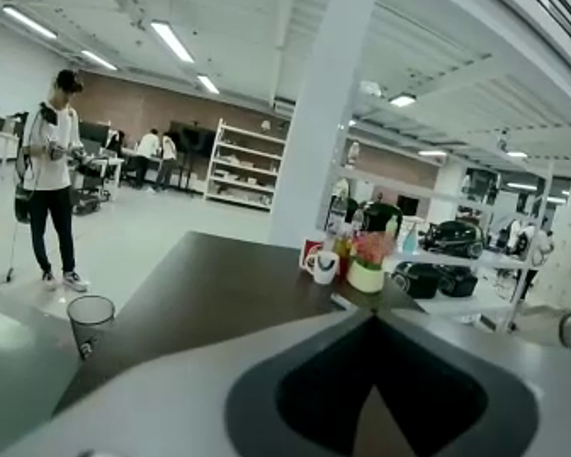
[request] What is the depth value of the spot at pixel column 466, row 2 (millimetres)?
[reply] 844 millimetres
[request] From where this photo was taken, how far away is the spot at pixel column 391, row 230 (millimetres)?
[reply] 1350 millimetres
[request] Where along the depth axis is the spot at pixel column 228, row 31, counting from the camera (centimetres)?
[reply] 260.6 centimetres
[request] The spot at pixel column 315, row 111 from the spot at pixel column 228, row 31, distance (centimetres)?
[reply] 251.4 centimetres
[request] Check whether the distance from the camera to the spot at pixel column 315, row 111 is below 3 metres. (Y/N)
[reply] Y
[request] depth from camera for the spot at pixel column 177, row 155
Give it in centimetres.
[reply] 488.6 centimetres
